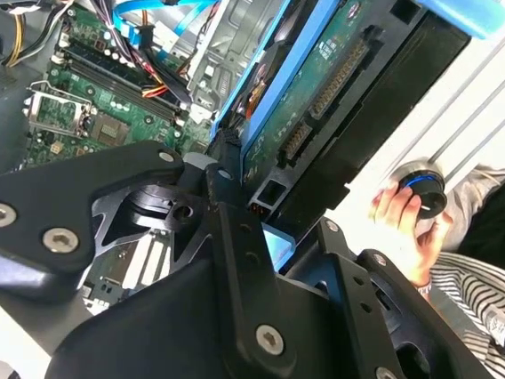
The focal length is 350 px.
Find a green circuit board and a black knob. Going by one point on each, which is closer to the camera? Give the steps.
Green circuit board: pixel (291, 110), depth ≈ 12.2 cm
Black knob: pixel (427, 183), depth ≈ 45.3 cm
Depths: 12.2 < 45.3
Closer: green circuit board
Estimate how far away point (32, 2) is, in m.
0.298
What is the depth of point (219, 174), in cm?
11.9
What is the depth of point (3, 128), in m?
0.383
